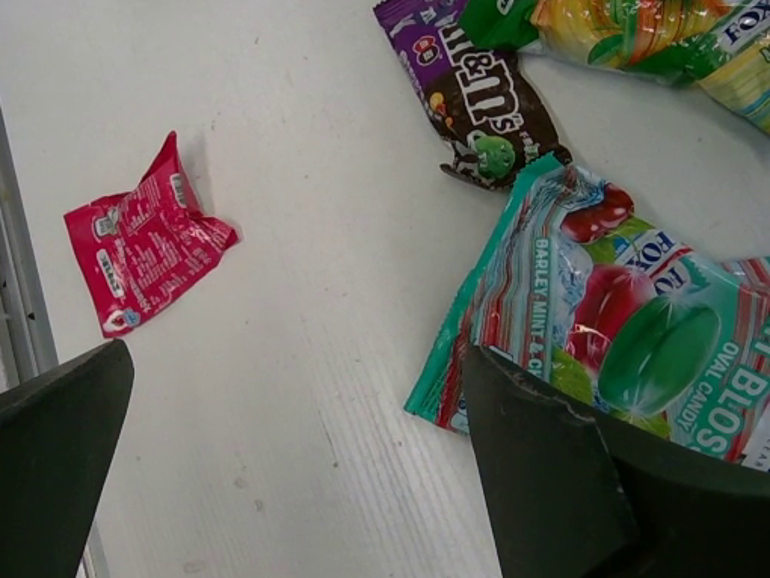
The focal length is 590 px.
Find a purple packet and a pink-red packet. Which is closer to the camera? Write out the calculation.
Purple packet: at (482, 107), depth ≈ 27.2 cm
Pink-red packet: at (144, 243), depth ≈ 34.5 cm
Depths: 27.2 < 34.5
Answer: purple packet
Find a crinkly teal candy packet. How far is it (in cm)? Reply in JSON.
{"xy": [680, 344], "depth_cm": 21.8}
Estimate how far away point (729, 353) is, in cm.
20.7
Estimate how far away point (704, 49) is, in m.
0.226
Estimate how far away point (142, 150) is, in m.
0.376
